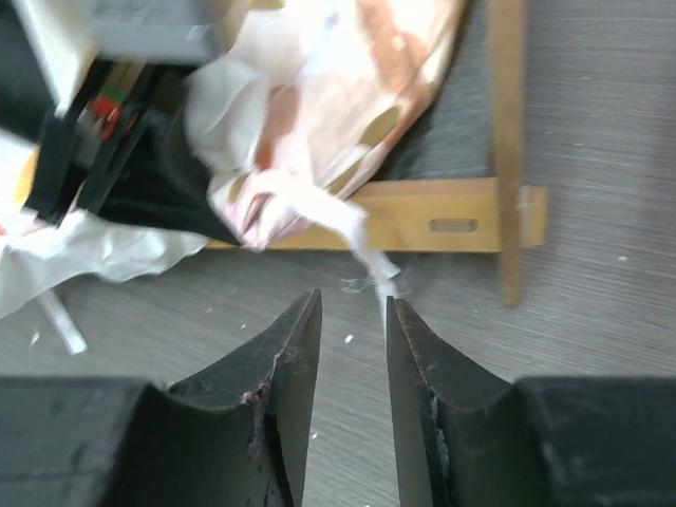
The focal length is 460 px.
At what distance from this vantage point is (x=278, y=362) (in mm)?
89

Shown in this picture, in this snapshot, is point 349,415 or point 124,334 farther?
point 124,334

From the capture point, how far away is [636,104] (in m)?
0.308

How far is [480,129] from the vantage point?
0.239 m

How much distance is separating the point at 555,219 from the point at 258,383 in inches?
10.45

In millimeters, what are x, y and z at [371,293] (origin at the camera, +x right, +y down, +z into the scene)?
(23, 27, 309)

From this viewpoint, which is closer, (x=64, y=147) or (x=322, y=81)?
(x=64, y=147)

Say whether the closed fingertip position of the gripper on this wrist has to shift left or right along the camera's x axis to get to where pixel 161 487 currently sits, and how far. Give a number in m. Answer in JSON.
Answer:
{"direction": "left", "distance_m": 0.020}

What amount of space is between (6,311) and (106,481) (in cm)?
36.3

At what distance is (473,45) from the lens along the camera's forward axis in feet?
0.890

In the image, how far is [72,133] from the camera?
0.165 metres

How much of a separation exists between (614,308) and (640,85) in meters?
0.175

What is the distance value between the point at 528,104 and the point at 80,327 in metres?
0.398

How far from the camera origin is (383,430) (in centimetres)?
26.3

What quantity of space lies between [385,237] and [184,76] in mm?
117

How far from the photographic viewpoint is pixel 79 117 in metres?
0.161

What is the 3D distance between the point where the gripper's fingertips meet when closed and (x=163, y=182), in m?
0.111

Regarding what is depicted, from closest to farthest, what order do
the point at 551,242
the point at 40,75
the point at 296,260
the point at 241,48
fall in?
the point at 40,75 → the point at 241,48 → the point at 551,242 → the point at 296,260

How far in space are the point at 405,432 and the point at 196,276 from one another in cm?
30.7

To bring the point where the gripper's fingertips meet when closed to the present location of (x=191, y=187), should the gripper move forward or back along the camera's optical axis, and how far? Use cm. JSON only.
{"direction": "forward", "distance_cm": 5.7}

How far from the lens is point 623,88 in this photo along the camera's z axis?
1.039ft

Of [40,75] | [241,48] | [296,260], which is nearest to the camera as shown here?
[40,75]

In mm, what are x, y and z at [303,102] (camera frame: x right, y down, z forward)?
(-15, -67, 203)

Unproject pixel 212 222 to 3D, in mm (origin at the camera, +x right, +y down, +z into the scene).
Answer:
(-63, -16, 233)

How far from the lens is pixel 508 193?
0.617ft

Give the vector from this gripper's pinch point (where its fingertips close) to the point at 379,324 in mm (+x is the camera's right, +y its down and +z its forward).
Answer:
(23, 29, 147)

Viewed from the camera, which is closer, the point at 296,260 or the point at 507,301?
the point at 507,301
